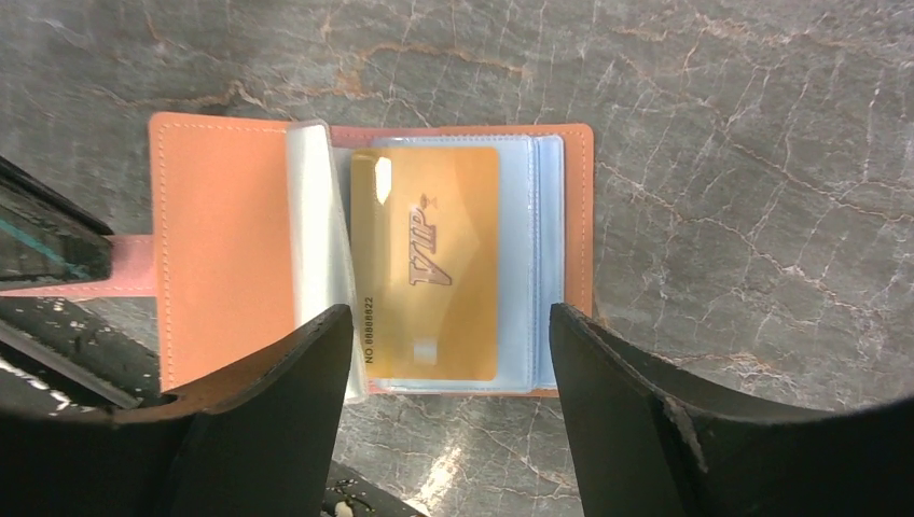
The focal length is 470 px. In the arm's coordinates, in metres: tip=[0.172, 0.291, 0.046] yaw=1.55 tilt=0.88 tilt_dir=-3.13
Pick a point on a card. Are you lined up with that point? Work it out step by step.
Card: at (431, 264)
Going straight down, the gripper lands at: (453, 308)
Offset right in the picture ≈ -0.007 m
Offset up in the picture ≈ 0.016 m
Picture right, in the arm's axes = (cos(yaw), sin(yaw)) = (cos(1.55), sin(1.55)) = (0.021, 1.000)
Picture up, in the arm's axes = (-sin(yaw), cos(yaw)) = (-1.000, 0.021)
Move = offset right * picture right + offset up * picture up = -0.007 * (0.021, 1.000) + 0.016 * (-1.000, 0.021) = (-0.016, -0.007) m
Target = tip + move = (0.172, 0.291) + (-0.016, -0.007) = (0.156, 0.284) m
Distance to move = sqrt((-0.016)^2 + (-0.007)^2) = 0.017 m
Lined up (within 0.02 m)? 0.017 < 0.02, so yes
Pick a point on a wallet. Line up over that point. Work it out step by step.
Wallet: at (221, 269)
Going straight down, the gripper lands at: (453, 308)
Offset right in the picture ≈ -0.080 m
Offset up in the picture ≈ 0.014 m
Picture right, in the arm's axes = (cos(yaw), sin(yaw)) = (cos(1.55), sin(1.55)) = (0.021, 1.000)
Picture up, in the arm's axes = (-sin(yaw), cos(yaw)) = (-1.000, 0.021)
Move = offset right * picture right + offset up * picture up = -0.080 * (0.021, 1.000) + 0.014 * (-1.000, 0.021) = (-0.016, -0.080) m
Target = tip + move = (0.172, 0.291) + (-0.016, -0.080) = (0.156, 0.211) m
Distance to move = sqrt((-0.016)^2 + (-0.080)^2) = 0.082 m
Lined up before the move (within 0.02 m)? 0.082 >= 0.02, so no
